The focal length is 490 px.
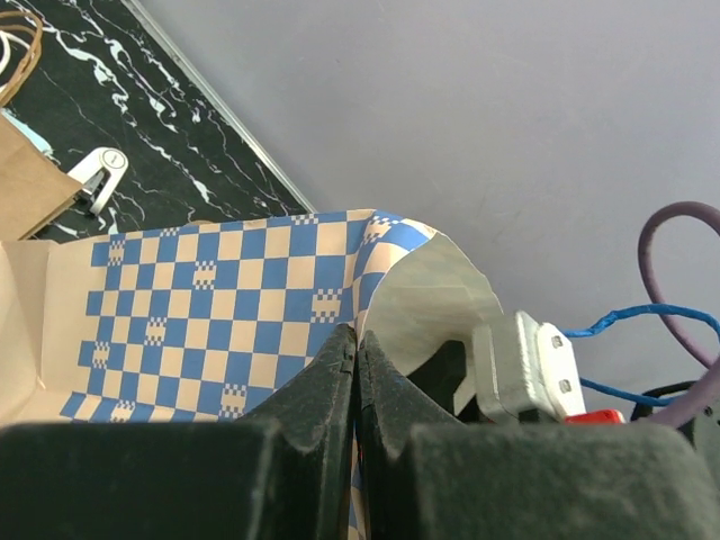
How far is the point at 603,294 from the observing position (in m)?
0.64

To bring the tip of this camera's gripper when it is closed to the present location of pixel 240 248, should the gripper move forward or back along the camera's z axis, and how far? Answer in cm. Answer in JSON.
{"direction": "forward", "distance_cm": 6.4}

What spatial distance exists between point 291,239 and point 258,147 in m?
0.49

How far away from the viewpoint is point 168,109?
22.43 inches

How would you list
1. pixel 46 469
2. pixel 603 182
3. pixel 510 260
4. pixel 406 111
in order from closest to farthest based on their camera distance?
pixel 46 469 → pixel 603 182 → pixel 406 111 → pixel 510 260

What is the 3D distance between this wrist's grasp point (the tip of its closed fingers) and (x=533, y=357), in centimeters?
8.1

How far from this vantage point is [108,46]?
542 millimetres

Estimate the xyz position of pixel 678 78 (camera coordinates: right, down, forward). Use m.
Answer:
(0.304, -0.183, 0.457)

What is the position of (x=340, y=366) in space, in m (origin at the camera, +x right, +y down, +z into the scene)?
(-0.004, 0.021, 0.104)

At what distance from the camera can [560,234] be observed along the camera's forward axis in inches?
23.78

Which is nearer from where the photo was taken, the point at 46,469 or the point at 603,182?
the point at 46,469

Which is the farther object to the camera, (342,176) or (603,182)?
(342,176)

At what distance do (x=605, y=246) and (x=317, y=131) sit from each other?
39.4cm

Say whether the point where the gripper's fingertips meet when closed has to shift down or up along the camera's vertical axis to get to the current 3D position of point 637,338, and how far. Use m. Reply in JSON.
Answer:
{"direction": "down", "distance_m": 0.075}

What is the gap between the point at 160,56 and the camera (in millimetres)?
589

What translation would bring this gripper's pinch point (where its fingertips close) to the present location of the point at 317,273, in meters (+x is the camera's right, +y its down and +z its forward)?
(-0.014, -0.018, 0.036)

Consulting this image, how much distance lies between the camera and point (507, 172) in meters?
0.58

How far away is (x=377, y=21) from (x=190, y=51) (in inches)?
10.25

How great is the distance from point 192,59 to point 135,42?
81 millimetres

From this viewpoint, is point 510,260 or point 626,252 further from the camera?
point 510,260

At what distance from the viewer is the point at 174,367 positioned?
22.5 cm

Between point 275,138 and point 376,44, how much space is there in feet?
0.65

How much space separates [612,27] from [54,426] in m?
0.55

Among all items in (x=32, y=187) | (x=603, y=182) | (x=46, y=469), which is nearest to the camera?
(x=46, y=469)

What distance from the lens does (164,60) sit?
59.3 cm

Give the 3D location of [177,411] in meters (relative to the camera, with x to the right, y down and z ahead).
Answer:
(-0.082, 0.064, 0.218)

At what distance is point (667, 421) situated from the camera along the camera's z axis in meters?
0.20
